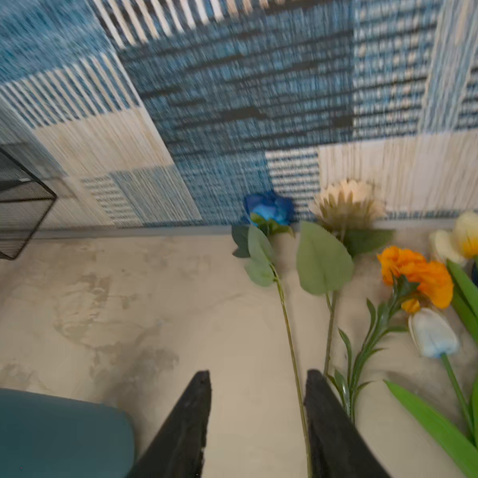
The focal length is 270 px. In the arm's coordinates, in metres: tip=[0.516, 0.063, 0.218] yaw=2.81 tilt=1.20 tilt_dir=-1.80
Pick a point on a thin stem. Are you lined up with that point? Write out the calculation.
Thin stem: pixel (443, 357)
Spot straight below the gripper: (313, 450)
Gap right in the picture ≈ 0.129 m
Gap up in the picture ≈ 0.059 m
Picture right, in the arm's axes = (cos(yaw), sin(yaw)) = (cos(2.81), sin(2.81)) = (-0.946, 0.326)
Picture up, in the arm's axes = (-sin(yaw), cos(yaw)) = (-0.326, -0.946)
Move = gap right * picture right + gap up * picture up = 0.129 * (-0.946, 0.326) + 0.059 * (-0.326, -0.946) = (-0.141, -0.014) m
New position = tip + move = (0.516, 0.063) + (-0.141, -0.014) = (0.375, 0.049) m
Distance to move = sqrt((-0.141)^2 + (-0.014)^2) = 0.142 m
Lined up (within 0.02 m)? 0.142 >= 0.02, so no
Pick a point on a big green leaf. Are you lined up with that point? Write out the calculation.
Big green leaf: pixel (324, 261)
Spot straight below the gripper: (313, 450)
Gap right in the picture ≈ 0.041 m
Gap up in the picture ≈ 0.178 m
Picture right, in the arm's axes = (cos(yaw), sin(yaw)) = (cos(2.81), sin(2.81)) = (-0.946, 0.326)
Picture up, in the arm's axes = (-sin(yaw), cos(yaw)) = (-0.326, -0.946)
Move = gap right * picture right + gap up * picture up = 0.041 * (-0.946, 0.326) + 0.178 * (-0.326, -0.946) = (-0.097, -0.155) m
New position = tip + move = (0.516, 0.063) + (-0.097, -0.155) = (0.419, -0.092) m
Distance to move = sqrt((-0.097)^2 + (-0.155)^2) = 0.183 m
Lined up (within 0.02 m)? 0.183 >= 0.02, so no
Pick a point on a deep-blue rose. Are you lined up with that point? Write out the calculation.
Deep-blue rose: pixel (274, 206)
Spot straight below the gripper: (313, 450)
Gap right in the picture ≈ -0.013 m
Gap up in the picture ≈ 0.260 m
Picture right, in the arm's axes = (cos(yaw), sin(yaw)) = (cos(2.81), sin(2.81)) = (-0.946, 0.326)
Picture up, in the arm's axes = (-sin(yaw), cos(yaw)) = (-0.326, -0.946)
Move = gap right * picture right + gap up * picture up = -0.013 * (-0.946, 0.326) + 0.260 * (-0.326, -0.946) = (-0.072, -0.250) m
New position = tip + move = (0.516, 0.063) + (-0.072, -0.250) = (0.444, -0.187) m
Distance to move = sqrt((-0.072)^2 + (-0.250)^2) = 0.260 m
Lined up (within 0.02 m)? 0.260 >= 0.02, so no
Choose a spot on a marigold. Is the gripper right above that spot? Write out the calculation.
Marigold: pixel (406, 263)
Spot straight below the gripper: (313, 450)
Gap right in the picture ≈ 0.119 m
Gap up in the picture ≈ 0.136 m
Picture right, in the arm's axes = (cos(yaw), sin(yaw)) = (cos(2.81), sin(2.81)) = (-0.946, 0.326)
Picture up, in the arm's axes = (-sin(yaw), cos(yaw)) = (-0.326, -0.946)
Move = gap right * picture right + gap up * picture up = 0.119 * (-0.946, 0.326) + 0.136 * (-0.326, -0.946) = (-0.157, -0.090) m
New position = tip + move = (0.516, 0.063) + (-0.157, -0.090) = (0.359, -0.027) m
Distance to move = sqrt((-0.157)^2 + (-0.090)^2) = 0.181 m
Lined up (within 0.02 m)? 0.181 >= 0.02, so no
